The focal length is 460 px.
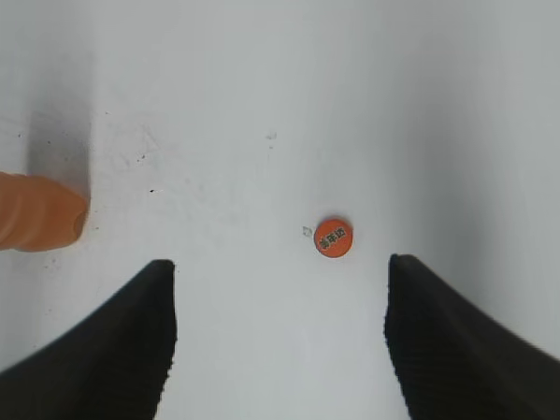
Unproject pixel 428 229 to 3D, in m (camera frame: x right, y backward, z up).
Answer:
(0.111, -0.341, -0.015)

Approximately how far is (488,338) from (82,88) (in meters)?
0.40

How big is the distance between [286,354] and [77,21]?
333mm

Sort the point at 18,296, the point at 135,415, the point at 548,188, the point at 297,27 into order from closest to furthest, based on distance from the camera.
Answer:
the point at 135,415 → the point at 548,188 → the point at 297,27 → the point at 18,296

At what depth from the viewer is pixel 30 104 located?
40.7 cm

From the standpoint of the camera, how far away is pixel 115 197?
388 mm

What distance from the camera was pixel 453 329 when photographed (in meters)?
0.08

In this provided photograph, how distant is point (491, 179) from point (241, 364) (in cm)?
23.4

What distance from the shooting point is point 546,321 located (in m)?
0.32

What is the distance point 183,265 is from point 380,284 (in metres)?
0.16

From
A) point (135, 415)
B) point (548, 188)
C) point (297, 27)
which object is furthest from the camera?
point (297, 27)

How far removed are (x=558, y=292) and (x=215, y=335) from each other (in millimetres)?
253

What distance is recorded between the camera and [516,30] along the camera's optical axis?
33.6 cm

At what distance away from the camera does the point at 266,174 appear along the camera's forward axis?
0.36m

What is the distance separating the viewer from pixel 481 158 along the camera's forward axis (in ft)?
1.10

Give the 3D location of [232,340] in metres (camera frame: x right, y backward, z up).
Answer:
(-0.037, -0.363, -0.102)

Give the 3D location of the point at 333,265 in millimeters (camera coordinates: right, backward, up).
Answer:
(41, -352, -42)

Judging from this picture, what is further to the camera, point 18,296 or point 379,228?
point 18,296

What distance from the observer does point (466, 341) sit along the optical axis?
8.0cm

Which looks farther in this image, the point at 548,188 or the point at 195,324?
the point at 195,324

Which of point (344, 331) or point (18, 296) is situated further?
point (18, 296)

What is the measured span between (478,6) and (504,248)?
181 millimetres

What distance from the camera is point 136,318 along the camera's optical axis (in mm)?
92
